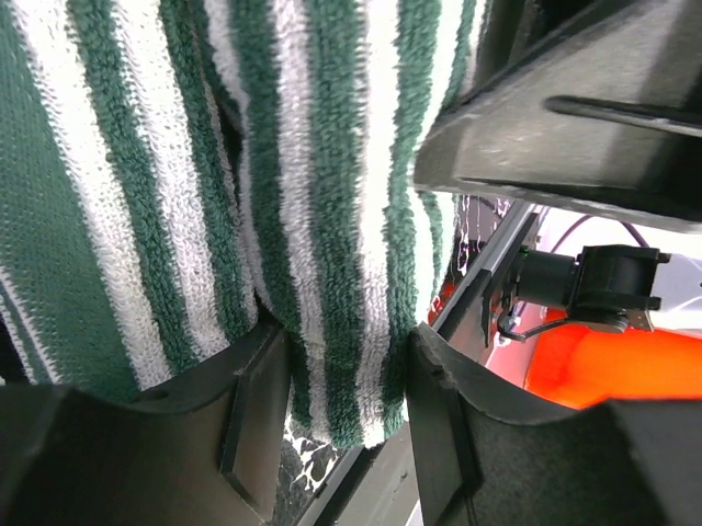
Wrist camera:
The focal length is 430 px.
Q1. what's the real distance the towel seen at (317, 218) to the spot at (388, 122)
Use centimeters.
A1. roughly 2.8 centimeters

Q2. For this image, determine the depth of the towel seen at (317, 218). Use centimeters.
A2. 10.4 centimeters from the camera.

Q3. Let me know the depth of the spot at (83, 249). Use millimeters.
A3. That's 101 millimeters.

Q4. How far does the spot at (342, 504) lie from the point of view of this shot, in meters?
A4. That's 0.268 meters.

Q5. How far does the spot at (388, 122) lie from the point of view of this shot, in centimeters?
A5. The camera is 9.4 centimeters from the spot at (388, 122).

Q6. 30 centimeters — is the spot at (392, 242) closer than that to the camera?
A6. Yes

